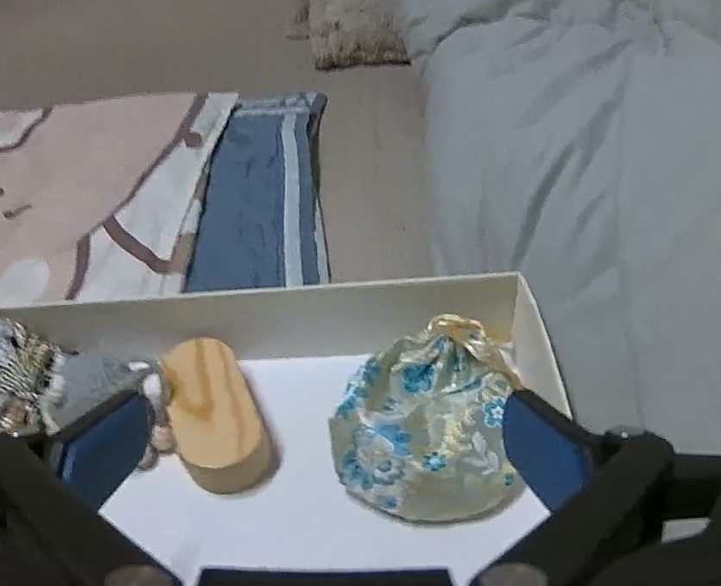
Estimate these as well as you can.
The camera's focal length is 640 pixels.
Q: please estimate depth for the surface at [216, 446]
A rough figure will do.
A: ~0.29 meters
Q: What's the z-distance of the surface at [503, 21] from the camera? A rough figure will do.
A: ~0.48 meters
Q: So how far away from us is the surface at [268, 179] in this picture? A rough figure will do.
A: ~0.49 meters
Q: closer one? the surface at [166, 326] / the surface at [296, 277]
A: The surface at [166, 326]
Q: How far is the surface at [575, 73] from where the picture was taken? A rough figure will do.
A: ~0.40 meters
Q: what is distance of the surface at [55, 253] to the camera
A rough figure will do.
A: ~0.44 meters
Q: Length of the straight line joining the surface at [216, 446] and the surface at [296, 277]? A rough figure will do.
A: ~0.16 meters
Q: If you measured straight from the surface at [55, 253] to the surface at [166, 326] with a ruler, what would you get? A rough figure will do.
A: ~0.16 meters
